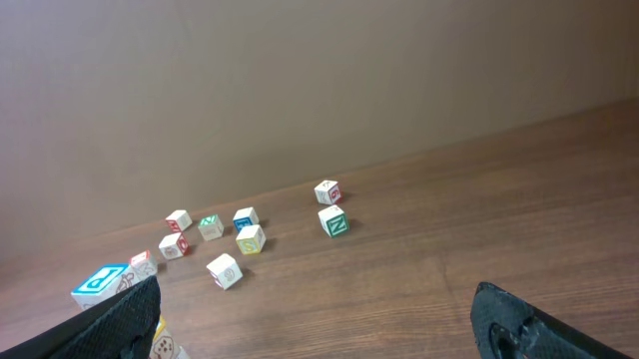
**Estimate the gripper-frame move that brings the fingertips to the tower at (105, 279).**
0.148 m to the left; 0.086 m down; 0.101 m forward

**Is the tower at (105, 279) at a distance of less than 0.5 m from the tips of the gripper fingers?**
yes

